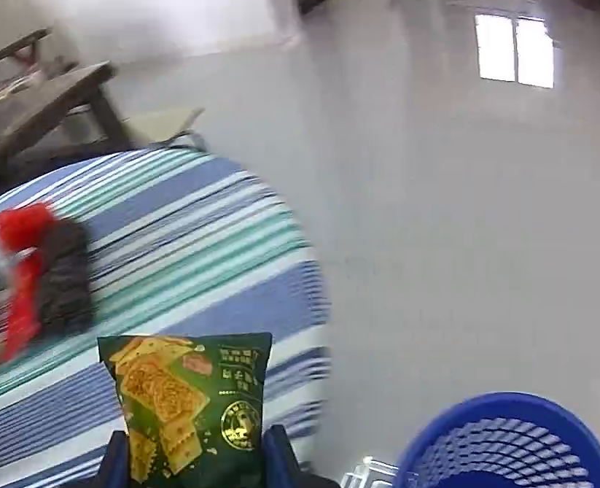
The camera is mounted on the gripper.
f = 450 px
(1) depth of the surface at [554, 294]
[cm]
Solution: 84.5cm
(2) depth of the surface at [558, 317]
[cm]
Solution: 79.7cm
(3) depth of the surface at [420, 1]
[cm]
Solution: 295.9cm
